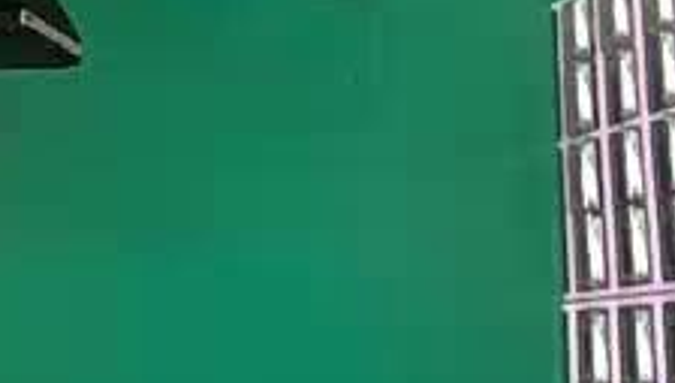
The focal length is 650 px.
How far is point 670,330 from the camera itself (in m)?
0.538

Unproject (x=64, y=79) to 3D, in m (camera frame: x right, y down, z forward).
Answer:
(-0.141, -0.057, 0.353)

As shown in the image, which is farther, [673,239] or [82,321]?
[673,239]

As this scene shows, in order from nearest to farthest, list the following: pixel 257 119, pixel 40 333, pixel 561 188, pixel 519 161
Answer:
pixel 40 333 → pixel 257 119 → pixel 519 161 → pixel 561 188

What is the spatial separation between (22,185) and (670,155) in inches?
20.51

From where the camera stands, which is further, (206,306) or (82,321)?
(206,306)

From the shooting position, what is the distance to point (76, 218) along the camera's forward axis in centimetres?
34.0

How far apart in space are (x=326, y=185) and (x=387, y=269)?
0.078 metres

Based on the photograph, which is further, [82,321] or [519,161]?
[519,161]

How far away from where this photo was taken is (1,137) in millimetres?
326

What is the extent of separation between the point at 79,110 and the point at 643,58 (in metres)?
0.510

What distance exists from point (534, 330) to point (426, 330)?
150 mm

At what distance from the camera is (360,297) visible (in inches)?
17.86

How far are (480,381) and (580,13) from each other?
0.402m

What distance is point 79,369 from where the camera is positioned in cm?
32.2

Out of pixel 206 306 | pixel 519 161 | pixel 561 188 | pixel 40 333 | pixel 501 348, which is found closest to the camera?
pixel 40 333

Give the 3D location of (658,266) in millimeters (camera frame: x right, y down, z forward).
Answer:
(286, 67, 560)

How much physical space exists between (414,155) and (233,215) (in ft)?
0.587

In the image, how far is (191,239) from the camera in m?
0.379

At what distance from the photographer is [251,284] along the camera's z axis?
1.306ft

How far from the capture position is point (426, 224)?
514 millimetres

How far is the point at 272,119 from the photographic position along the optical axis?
43.7 cm

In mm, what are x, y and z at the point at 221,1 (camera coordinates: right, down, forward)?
(-73, -119, 430)
